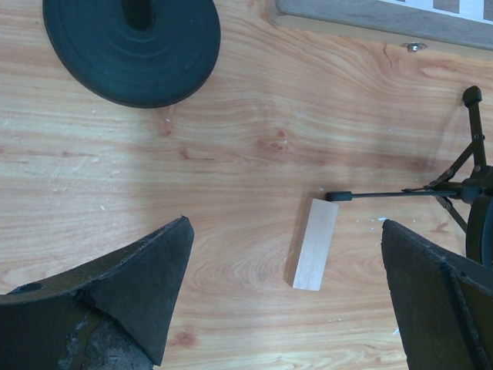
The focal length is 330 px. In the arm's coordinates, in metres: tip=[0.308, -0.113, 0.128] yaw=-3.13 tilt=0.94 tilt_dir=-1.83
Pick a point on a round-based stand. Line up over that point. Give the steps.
Round-based stand: at (132, 46)
Going straight down, the gripper lands at: (232, 210)
Gap right in the image ≈ -0.072 m
Gap up in the image ≈ 0.109 m
Image right, in the arm's axes = (cos(yaw), sin(yaw)) = (cos(-3.13), sin(-3.13)) = (-1.000, -0.012)
Image up, in the arm's axes = (-sin(yaw), cos(yaw)) = (0.012, -1.000)
Move = gap right × image right + gap up × image up = -0.072 × (-1.000, -0.012) + 0.109 × (0.012, -1.000) = (0.073, -0.108) m
New position = tip + move = (0.308, -0.113) + (0.073, -0.108) = (0.381, -0.221) m
Length of the move = √(0.073² + (-0.108)²) = 0.130 m
Lined up before the move (within 0.02 m)? 0.130 ≥ 0.02, so no
